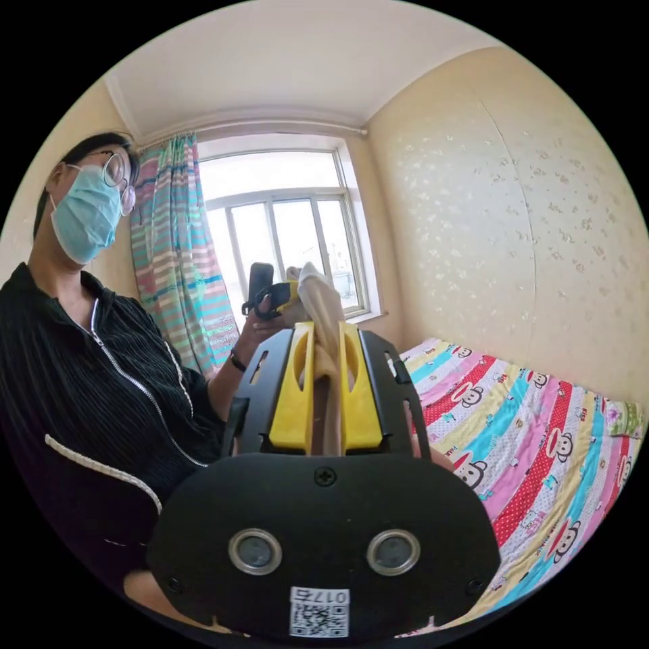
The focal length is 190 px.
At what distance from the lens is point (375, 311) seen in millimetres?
1760

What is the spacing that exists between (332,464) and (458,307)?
5.039ft

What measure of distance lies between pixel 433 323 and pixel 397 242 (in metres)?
0.80

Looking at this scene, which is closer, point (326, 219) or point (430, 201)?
point (430, 201)

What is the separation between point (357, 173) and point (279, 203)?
773 millimetres

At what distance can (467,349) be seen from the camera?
46.38 inches

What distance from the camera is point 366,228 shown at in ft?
4.94

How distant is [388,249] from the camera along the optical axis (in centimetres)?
160.8

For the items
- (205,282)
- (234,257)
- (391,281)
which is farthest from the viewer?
(391,281)

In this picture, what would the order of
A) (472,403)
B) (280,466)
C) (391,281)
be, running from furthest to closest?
(391,281) > (472,403) > (280,466)

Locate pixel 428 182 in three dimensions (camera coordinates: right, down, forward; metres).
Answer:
(0.780, -1.104, 1.030)

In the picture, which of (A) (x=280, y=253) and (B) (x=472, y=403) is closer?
(B) (x=472, y=403)

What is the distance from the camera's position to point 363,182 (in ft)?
4.58

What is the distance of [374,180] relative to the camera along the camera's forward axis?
1417 millimetres

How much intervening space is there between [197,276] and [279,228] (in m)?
0.78

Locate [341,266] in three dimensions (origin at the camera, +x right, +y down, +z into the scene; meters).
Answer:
(0.157, -0.606, 1.724)

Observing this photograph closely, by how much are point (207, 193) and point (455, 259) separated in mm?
2004

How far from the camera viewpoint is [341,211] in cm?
161.3

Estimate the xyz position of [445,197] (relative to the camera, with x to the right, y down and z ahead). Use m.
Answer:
(0.852, -0.936, 0.969)

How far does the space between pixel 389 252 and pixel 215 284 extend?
1472mm

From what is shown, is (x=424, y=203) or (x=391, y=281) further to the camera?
(x=391, y=281)

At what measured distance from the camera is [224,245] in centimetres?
127.2

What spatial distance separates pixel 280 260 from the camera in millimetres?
1442
